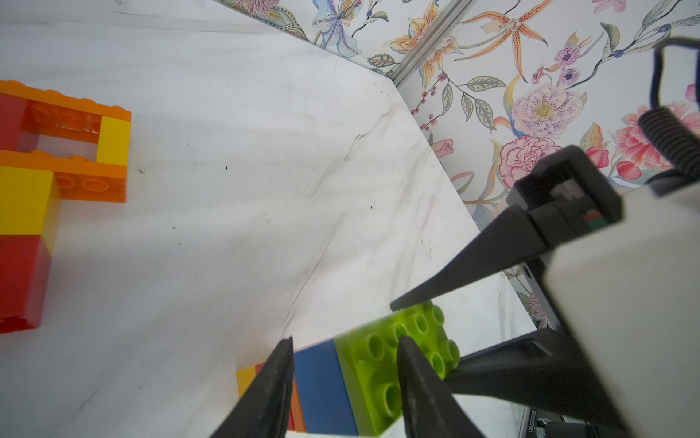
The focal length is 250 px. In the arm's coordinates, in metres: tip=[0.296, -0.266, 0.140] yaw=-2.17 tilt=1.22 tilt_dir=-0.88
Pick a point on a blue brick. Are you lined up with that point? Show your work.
Blue brick: at (318, 382)
Going straight down, the gripper lands at: (347, 352)
Offset right in the image ≈ -0.002 m
Offset up in the image ≈ -0.008 m
Image right, in the arm's axes = (cos(yaw), sin(yaw)) = (cos(-2.17), sin(-2.17)) = (-0.564, -0.826)
Image up, in the arm's axes = (-sin(yaw), cos(yaw)) = (0.826, -0.564)
Move = offset right × image right + offset up × image up = -0.002 × (-0.564, -0.826) + (-0.008) × (0.826, -0.564) = (-0.005, 0.006) m
New position = tip + move = (0.296, -0.266) + (-0.005, 0.006) = (0.291, -0.260) m
Length of the move = √((-0.005)² + 0.006²) = 0.008 m
Lined up (within 0.02 m)? 0.008 < 0.02, so yes
